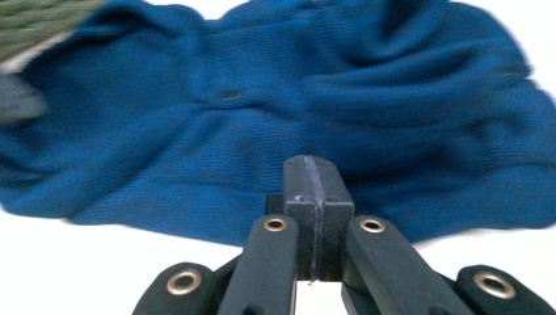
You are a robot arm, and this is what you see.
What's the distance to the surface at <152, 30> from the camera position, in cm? 21.9 centimetres
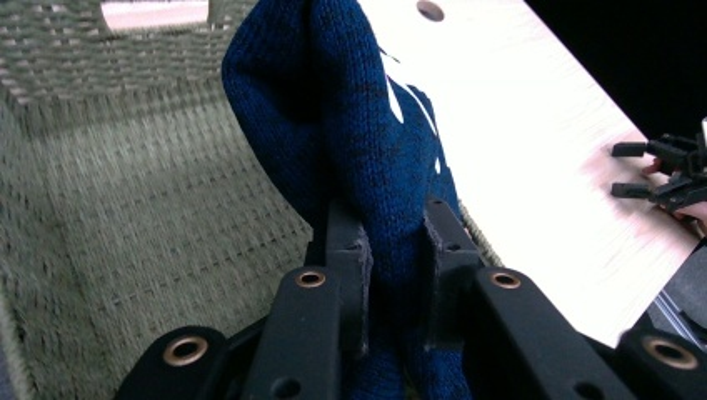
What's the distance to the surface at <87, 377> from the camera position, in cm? 21.5 centimetres
